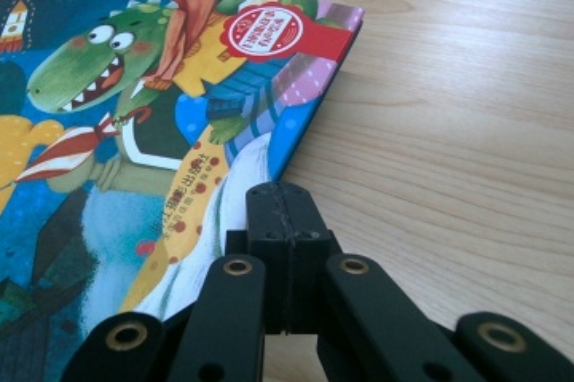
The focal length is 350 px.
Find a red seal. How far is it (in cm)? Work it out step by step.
Position in the image: (268, 32)
Endpoints: (222, 33), (348, 30)
Span in pixels = √((348 - 222)² + (33 - 30)²) = 126 px
Real span ≈ 4.8 cm
Distance from the camera = focal length × real span / span in pixels = 350 × 4.8 / 126 = 13.3 cm
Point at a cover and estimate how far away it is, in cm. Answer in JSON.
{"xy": [107, 112], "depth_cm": 11.5}
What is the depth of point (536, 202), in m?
0.123
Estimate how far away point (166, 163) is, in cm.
9.8
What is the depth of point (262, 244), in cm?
7.3
